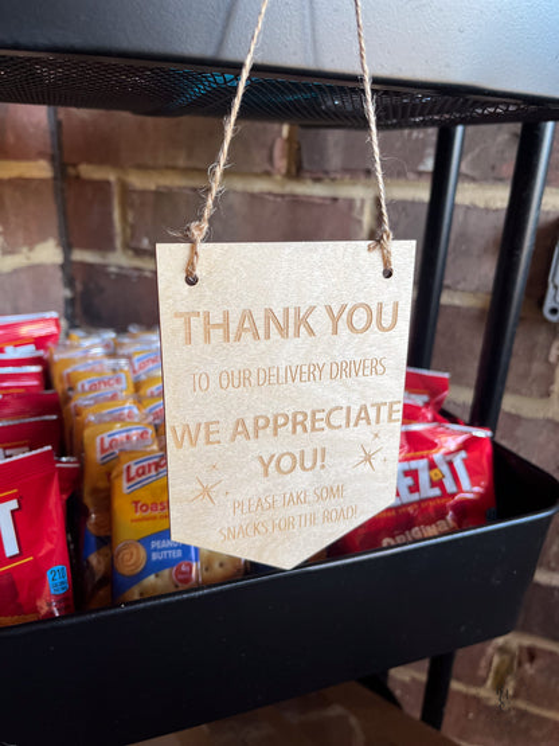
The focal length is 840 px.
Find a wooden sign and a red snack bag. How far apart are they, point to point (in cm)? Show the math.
Wooden sign: pixel (281, 391), depth: about 34.3 cm
Red snack bag: pixel (433, 488), depth: about 45.2 cm
Offset in the image plane: about 9.9 cm
Depth offset = 45.2 - 34.3 = 10.9 cm
Straight-line distance = sqrt(offset in the image plane^2 + depth offset^2) = sqrt(9.9^2 + 10.9^2) = 14.7 cm
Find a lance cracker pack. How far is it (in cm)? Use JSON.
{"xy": [145, 532], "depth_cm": 40.7}
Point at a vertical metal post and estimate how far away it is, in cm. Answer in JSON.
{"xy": [501, 332], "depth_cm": 46.7}
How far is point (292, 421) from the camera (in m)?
0.35
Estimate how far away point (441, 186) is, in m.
0.52
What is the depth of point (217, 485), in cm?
34.6
